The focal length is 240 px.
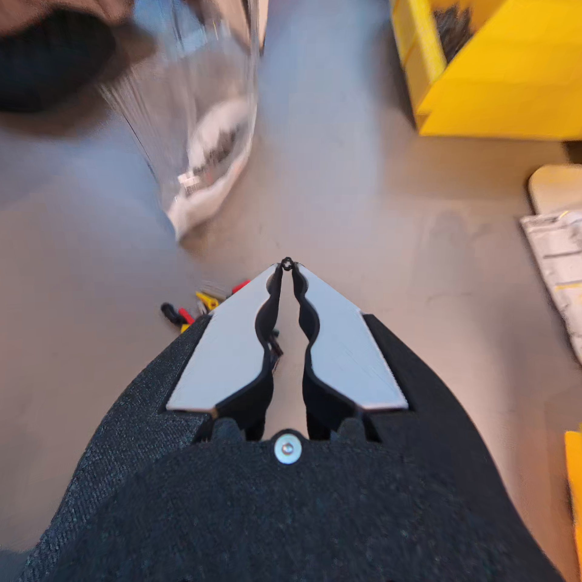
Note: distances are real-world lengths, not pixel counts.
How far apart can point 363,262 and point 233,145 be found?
5.20 inches

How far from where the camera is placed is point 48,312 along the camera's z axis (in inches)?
7.05

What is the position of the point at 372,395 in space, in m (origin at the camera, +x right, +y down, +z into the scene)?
(0.022, 0.029, 0.067)

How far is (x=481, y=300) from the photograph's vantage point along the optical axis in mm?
203

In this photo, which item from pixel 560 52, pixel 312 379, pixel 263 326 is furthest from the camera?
pixel 560 52

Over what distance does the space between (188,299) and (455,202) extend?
0.830ft

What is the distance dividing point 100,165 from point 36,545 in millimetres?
268

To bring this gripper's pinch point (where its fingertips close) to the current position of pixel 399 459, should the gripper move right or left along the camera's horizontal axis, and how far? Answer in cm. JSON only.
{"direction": "right", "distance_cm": 2.2}

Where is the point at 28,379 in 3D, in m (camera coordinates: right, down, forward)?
(-0.178, 0.060, 0.166)

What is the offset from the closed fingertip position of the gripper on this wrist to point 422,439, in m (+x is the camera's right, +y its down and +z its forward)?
(0.031, 0.049, -0.096)

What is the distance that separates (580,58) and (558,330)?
0.205m

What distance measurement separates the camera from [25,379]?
0.543ft

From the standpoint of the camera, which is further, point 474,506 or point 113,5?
point 113,5

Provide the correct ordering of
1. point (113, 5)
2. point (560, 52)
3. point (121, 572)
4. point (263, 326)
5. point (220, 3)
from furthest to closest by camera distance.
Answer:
1. point (113, 5)
2. point (560, 52)
3. point (220, 3)
4. point (263, 326)
5. point (121, 572)

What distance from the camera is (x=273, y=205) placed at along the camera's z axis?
0.710 ft

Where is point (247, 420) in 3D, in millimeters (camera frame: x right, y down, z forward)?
(-13, 39, 73)

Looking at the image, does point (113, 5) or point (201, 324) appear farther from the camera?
point (113, 5)

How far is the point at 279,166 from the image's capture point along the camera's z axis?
228 mm

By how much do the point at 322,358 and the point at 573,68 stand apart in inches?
11.90

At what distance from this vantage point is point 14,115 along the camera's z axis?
22.5 cm

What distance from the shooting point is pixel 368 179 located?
230 mm

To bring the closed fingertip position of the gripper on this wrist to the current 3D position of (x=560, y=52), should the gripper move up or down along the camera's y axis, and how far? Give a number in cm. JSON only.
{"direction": "up", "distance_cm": 15.7}

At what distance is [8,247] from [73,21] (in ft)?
0.707

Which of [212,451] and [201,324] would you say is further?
[201,324]

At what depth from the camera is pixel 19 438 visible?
0.510 ft

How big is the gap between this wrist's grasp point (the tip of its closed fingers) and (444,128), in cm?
22.7

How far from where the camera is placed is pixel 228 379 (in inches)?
2.77
